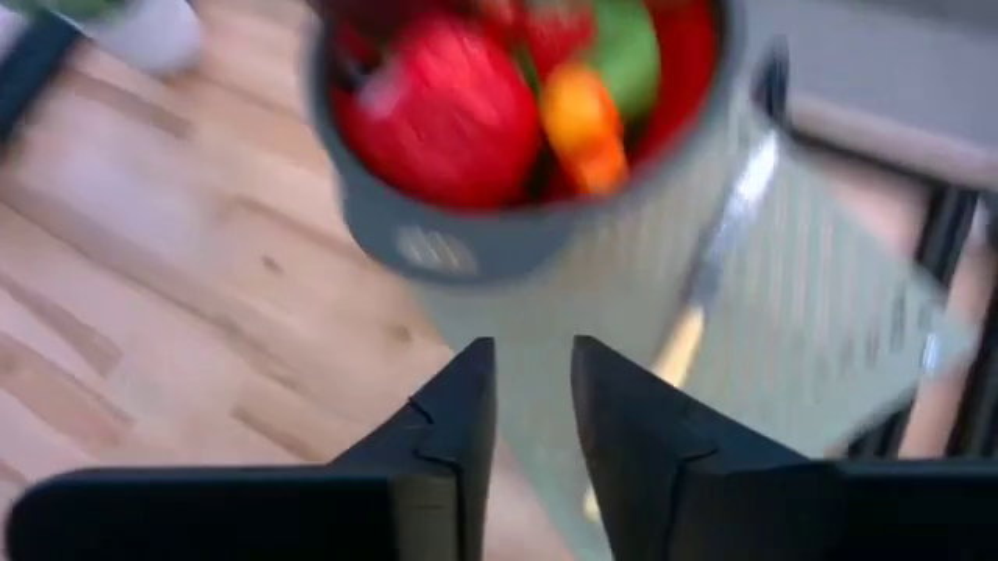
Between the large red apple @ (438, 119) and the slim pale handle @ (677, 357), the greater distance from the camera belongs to the slim pale handle.
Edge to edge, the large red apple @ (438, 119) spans 7.4 cm.
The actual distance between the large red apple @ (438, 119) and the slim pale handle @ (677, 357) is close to 16.2 cm.
